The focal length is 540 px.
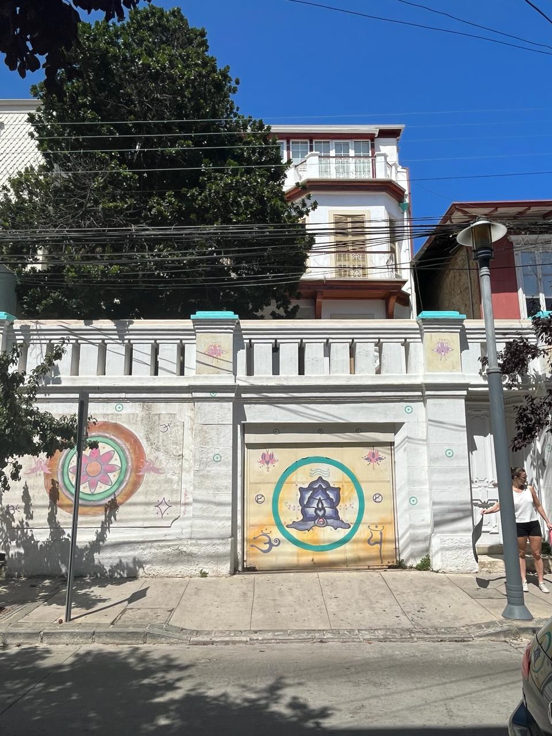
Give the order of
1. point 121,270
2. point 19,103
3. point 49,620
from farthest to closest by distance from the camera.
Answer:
point 19,103 > point 121,270 > point 49,620

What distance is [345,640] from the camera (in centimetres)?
627

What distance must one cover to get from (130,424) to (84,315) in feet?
17.8

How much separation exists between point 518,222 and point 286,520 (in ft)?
34.2

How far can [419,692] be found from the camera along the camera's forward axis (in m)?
4.75

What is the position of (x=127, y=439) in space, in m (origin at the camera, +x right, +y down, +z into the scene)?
(-2.48, 1.20, 9.03)

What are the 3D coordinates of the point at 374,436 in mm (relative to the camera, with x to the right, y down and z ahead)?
(1722, 1200, 9438)

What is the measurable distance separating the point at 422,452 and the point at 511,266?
26.9 feet

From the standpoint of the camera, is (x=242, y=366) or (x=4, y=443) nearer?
(x=4, y=443)

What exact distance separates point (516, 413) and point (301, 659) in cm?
638

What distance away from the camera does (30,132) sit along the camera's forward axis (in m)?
15.1

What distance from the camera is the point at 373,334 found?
967 centimetres

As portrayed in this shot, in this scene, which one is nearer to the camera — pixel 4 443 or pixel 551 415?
pixel 4 443

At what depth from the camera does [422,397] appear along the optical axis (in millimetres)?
9391

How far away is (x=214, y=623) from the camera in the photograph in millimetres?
6703

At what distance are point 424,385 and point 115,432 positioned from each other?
5305 mm

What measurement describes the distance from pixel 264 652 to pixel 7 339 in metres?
6.78

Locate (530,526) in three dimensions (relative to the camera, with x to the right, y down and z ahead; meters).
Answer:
(3.79, 2.37, 8.06)

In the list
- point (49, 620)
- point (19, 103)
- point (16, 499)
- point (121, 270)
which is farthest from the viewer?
point (19, 103)

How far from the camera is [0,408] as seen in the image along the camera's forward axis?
23.5 ft

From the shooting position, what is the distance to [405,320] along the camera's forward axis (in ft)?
31.5

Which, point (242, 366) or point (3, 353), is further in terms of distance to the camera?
point (242, 366)

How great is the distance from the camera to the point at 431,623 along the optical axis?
21.9 ft
